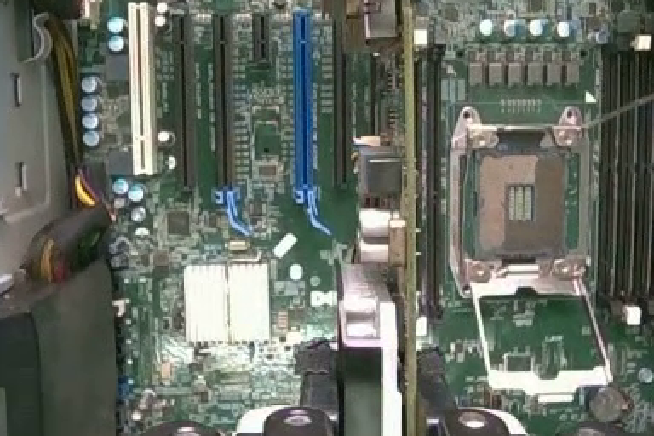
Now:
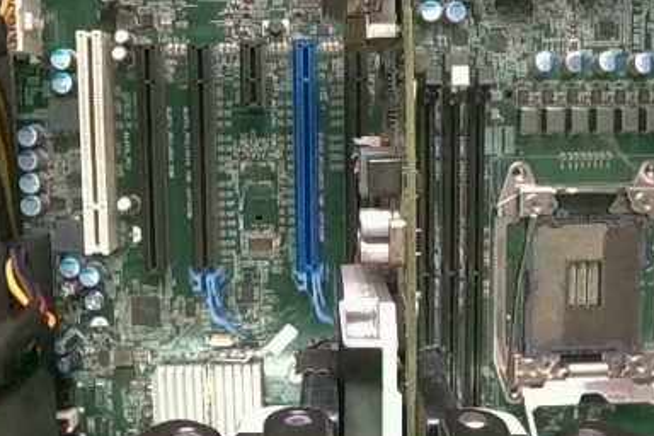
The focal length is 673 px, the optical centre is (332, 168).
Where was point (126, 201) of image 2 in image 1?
[165, 135]
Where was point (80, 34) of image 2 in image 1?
[132, 6]
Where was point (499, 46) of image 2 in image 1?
[453, 17]
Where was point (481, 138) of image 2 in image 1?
[438, 87]
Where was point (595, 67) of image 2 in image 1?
[527, 33]
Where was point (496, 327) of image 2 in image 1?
[451, 237]
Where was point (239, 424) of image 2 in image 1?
[251, 311]
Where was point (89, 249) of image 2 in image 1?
[136, 171]
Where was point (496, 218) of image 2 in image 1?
[451, 151]
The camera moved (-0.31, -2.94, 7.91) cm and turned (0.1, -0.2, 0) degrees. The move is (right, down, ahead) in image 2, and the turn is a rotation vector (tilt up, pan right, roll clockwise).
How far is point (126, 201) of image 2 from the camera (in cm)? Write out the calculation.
Same point in image 1: (165, 135)
Lens distortion: small
Corrected for the turn = (165, 135) rotated by (-0.1, 0.2, 0) degrees = (168, 136)
Parallax in y = 136 - 201 = -65 px
Pixels from centre = 136 - 168 = -32 px
Depth = (focal length · move down - pixels from centre · move ahead) / parallax = (673 · (-2.94) - (-32) · 7.91) / (-65) = (-1978.62 - (-253.12)) / (-65) = -1725.5 / (-65) = 26.5 cm
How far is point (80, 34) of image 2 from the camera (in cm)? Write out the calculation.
Same point in image 1: (132, 6)
Lens distortion: small
Corrected for the turn = (132, 6) rotated by (-0.1, 0.2, 0) degrees = (135, 7)
Parallax in x = 135 - 80 = 55 px
Pixels from centre = 135 - 332 = -197 px
Depth = (focal length · move right - pixels from centre · move ahead) / parallax = (673 · (-0.31) - (-197) · 7.91) / 55 = (-208.63 - (-1558.27)) / 55 = 1349.64 / 55 = 24.5 cm
